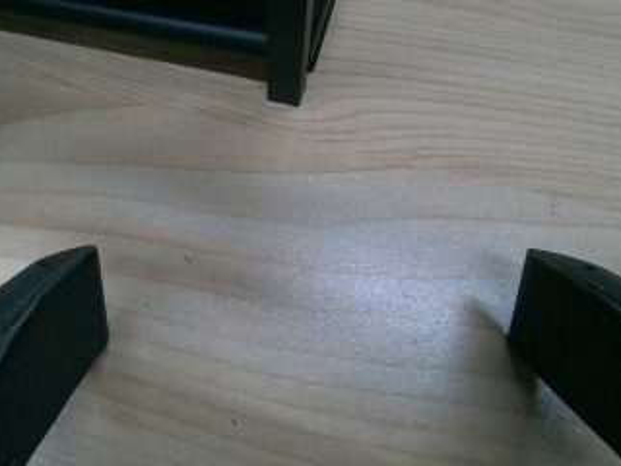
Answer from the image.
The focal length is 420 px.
How far off is the point at [346, 309] from whoever took this picture? -> 12.7 centimeters.
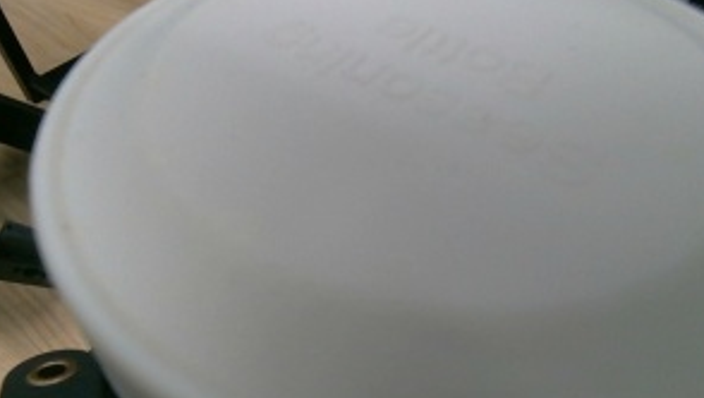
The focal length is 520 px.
How far off is the point at [10, 255] from whoever took this picture? -> 18.2 centimeters.
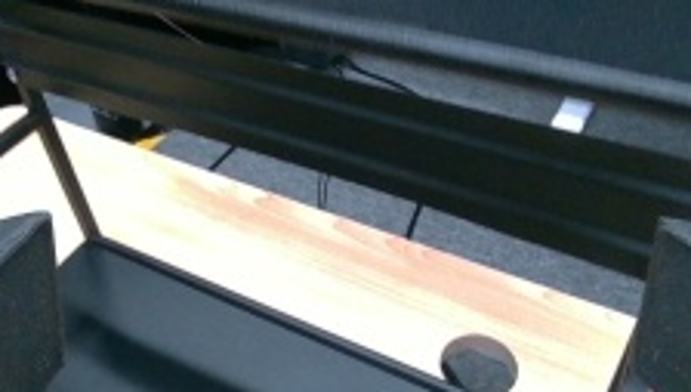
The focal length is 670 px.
How far off is the point at [319, 81] from whoever took this picture? -> 27.9 centimeters.
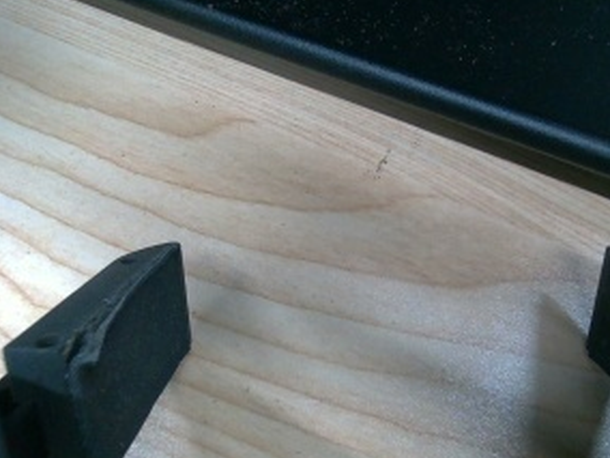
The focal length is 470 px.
How far off is the point at [46, 259] from whoever took this picture? -> 14.5 centimeters.
